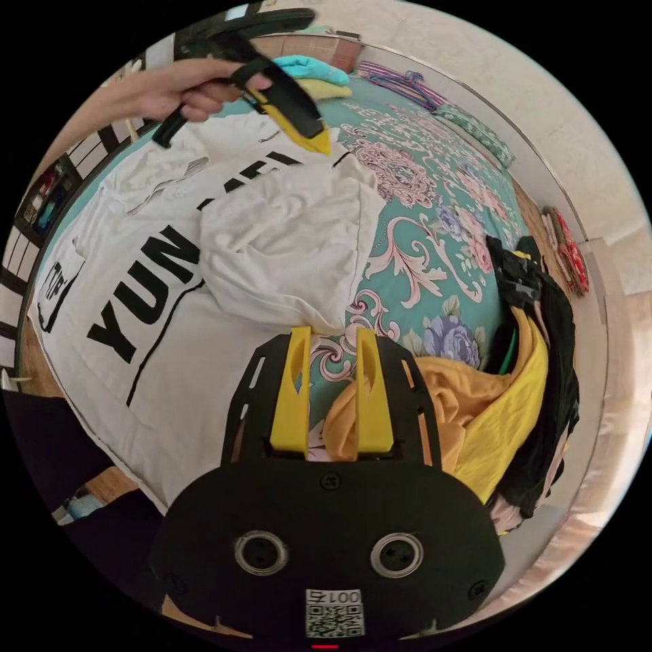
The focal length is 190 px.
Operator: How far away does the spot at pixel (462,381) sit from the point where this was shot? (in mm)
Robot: Maybe 184mm.
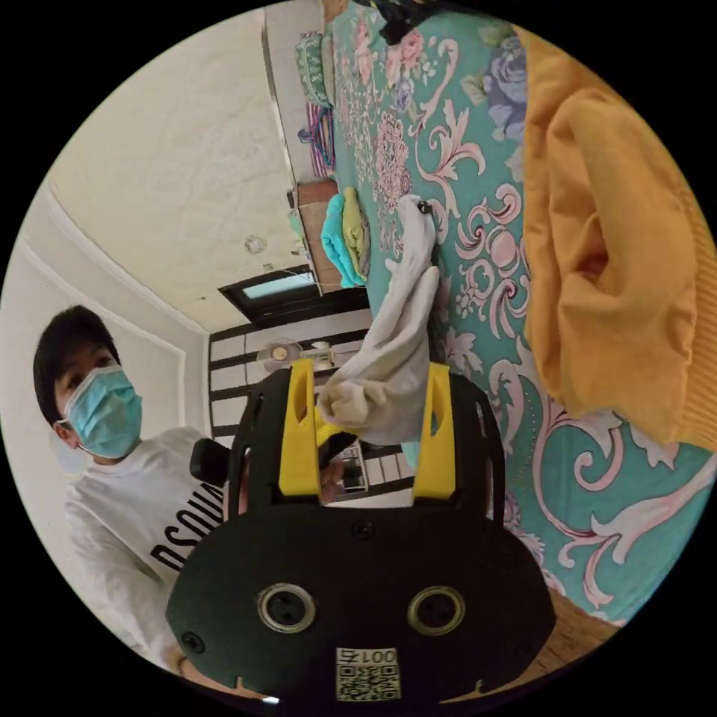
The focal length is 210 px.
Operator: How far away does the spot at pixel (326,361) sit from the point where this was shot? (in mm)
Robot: Maybe 2173mm.
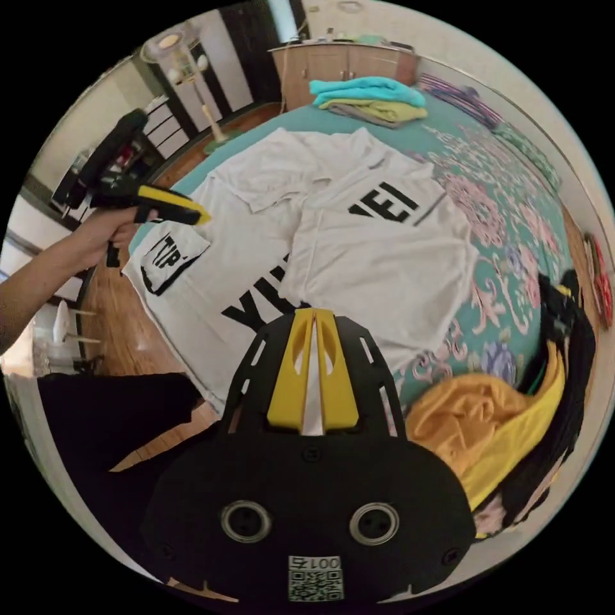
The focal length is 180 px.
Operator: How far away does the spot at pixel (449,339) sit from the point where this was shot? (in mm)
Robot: Maybe 202mm.
